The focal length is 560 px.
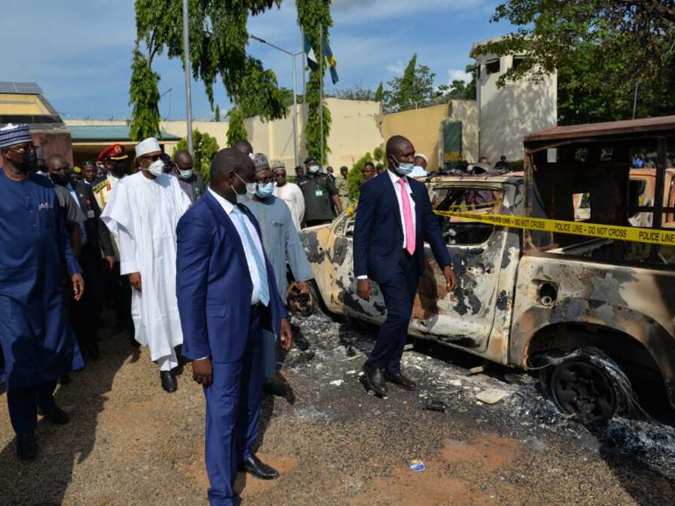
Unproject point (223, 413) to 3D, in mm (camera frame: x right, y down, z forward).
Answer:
(-555, 780, 2734)

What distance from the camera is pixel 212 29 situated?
1937 cm

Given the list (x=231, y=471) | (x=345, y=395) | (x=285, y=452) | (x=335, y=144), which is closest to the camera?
(x=231, y=471)

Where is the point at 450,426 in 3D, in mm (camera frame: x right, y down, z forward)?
(761, 1170, 3801)

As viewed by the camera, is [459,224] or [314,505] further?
[459,224]

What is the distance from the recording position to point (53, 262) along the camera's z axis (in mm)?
3667

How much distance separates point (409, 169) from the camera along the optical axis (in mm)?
4173

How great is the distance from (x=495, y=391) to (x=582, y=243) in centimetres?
131

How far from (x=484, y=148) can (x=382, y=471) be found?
2267cm

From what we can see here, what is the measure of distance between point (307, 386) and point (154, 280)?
1521mm

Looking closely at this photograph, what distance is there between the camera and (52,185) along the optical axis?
373 centimetres

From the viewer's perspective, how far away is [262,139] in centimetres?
3353

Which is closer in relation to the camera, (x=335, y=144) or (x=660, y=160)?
(x=660, y=160)

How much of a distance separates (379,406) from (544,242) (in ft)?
5.50

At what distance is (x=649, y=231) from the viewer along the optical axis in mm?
3407

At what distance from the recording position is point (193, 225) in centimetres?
262

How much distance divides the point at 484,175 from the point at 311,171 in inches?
196

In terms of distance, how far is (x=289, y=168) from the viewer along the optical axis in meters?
30.9

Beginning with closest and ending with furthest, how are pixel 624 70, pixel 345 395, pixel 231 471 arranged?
1. pixel 231 471
2. pixel 345 395
3. pixel 624 70

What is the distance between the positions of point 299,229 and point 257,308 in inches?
169

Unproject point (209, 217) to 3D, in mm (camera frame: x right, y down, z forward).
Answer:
(-605, -169, 2661)

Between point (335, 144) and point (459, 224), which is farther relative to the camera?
point (335, 144)

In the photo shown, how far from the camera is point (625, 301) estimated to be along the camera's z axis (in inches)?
132
